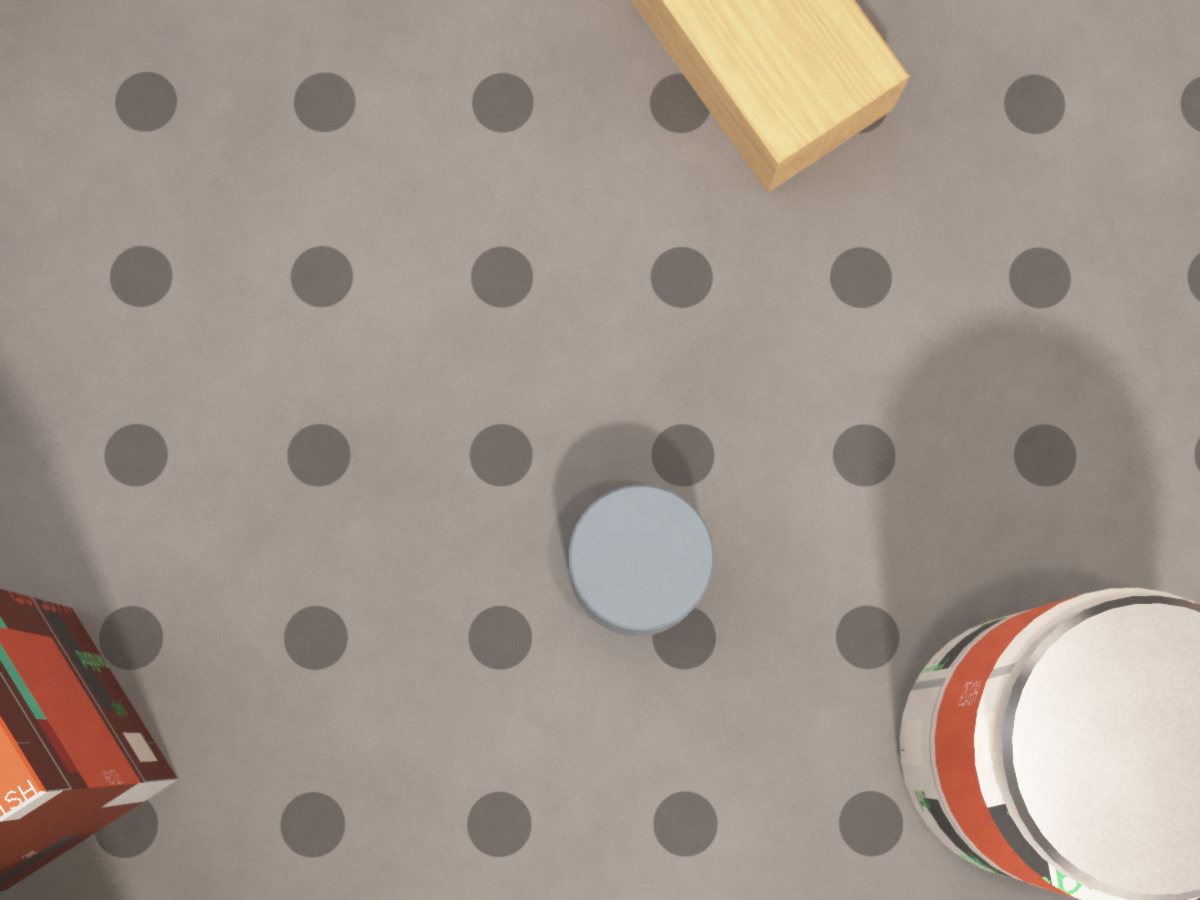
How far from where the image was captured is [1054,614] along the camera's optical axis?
51.6 cm

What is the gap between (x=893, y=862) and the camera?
24.81 inches

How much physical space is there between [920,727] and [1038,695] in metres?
0.102

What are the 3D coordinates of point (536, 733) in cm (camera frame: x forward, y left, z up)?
(63.4, 1.9, -8.4)

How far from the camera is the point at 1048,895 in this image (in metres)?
0.630

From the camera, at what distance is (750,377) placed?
2.130ft

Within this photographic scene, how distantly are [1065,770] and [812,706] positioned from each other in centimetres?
15.0

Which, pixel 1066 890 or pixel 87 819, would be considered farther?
pixel 87 819

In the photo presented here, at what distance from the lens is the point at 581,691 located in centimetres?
63.6

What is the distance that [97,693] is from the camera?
59.3 cm

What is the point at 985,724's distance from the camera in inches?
20.16

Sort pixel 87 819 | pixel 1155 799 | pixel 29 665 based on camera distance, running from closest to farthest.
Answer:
pixel 1155 799 < pixel 29 665 < pixel 87 819

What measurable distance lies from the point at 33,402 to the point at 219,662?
9.7 centimetres

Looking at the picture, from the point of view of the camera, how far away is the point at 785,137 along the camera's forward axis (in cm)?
62.3

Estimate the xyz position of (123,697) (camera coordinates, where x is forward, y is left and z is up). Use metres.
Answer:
(0.626, 0.140, -0.073)

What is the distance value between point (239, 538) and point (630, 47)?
7.60 inches

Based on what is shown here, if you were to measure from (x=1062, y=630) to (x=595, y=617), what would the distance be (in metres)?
0.164

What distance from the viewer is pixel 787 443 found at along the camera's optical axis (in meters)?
0.647

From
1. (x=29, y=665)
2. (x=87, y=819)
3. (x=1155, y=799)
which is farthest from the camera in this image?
(x=87, y=819)

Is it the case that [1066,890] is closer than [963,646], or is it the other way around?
[1066,890]

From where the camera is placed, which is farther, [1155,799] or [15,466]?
[15,466]

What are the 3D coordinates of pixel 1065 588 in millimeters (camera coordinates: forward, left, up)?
(642, -140, -42)

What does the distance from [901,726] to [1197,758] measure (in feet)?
0.474
